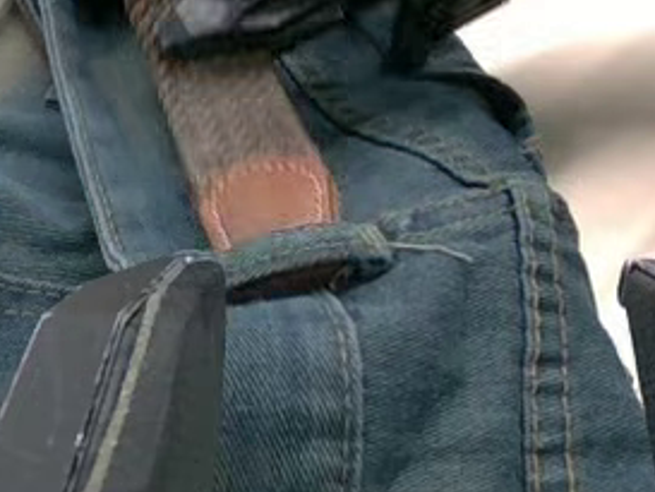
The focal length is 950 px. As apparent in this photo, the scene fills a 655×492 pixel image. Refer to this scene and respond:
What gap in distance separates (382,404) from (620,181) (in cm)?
13.1

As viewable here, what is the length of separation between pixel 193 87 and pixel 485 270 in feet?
0.318

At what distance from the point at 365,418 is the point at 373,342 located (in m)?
0.019

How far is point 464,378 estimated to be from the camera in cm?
21.1

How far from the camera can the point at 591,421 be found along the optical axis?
0.672 feet

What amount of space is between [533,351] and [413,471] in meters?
0.044

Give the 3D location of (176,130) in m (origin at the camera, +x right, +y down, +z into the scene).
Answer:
(-0.041, -0.031, 0.258)

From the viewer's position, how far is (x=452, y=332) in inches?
8.60

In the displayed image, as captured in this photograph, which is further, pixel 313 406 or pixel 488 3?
pixel 488 3

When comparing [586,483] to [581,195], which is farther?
[581,195]

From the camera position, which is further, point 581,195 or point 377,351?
point 581,195

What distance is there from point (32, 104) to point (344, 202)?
0.335 feet

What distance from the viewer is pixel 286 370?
8.00 inches

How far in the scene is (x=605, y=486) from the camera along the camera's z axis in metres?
0.194

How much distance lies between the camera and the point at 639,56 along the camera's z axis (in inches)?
13.51

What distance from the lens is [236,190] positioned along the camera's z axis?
244 millimetres

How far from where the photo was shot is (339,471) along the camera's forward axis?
0.627 ft

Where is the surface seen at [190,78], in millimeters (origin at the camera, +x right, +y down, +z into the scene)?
(-38, -47, 267)

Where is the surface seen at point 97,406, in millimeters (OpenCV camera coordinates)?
(-16, 11, 65)

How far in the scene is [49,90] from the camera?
11.42 inches

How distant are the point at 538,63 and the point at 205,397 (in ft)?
0.919
